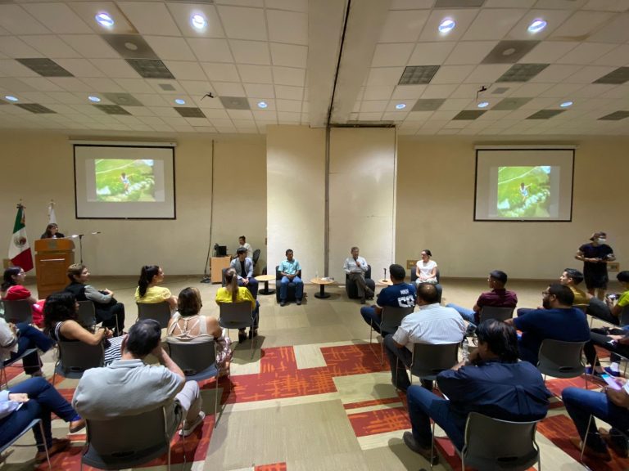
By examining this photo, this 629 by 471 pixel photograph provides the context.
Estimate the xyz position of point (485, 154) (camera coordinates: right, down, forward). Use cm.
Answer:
(487, -230, 795)

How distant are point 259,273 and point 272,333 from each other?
163 inches

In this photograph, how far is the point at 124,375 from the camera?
1488mm

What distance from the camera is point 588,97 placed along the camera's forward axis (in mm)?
5227

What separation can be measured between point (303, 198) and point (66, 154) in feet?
22.3

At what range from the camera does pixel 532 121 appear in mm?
6496

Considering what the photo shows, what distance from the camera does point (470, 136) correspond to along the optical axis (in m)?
7.88

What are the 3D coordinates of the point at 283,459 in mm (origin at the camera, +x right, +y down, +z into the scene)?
(-226, 1649, 2051)

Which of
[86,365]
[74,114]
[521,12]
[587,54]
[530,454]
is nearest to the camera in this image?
[530,454]

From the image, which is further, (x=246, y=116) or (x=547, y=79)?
(x=246, y=116)

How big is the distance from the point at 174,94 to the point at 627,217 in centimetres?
1207

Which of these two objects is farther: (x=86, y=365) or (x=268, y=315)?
(x=268, y=315)

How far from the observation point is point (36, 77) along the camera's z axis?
15.1 ft

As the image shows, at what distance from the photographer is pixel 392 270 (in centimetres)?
320

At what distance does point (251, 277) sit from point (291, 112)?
12.0ft

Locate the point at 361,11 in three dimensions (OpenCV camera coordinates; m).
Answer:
(0.51, -2.43, 3.03)

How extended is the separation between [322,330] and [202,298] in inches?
121

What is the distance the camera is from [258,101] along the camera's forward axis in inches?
218

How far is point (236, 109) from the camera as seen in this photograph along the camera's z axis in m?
5.97

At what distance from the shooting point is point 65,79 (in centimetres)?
468

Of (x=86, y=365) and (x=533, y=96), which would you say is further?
(x=533, y=96)

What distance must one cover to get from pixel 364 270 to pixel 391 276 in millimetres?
2849

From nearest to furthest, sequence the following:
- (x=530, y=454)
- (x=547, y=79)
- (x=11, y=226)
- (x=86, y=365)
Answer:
(x=530, y=454) < (x=86, y=365) < (x=547, y=79) < (x=11, y=226)
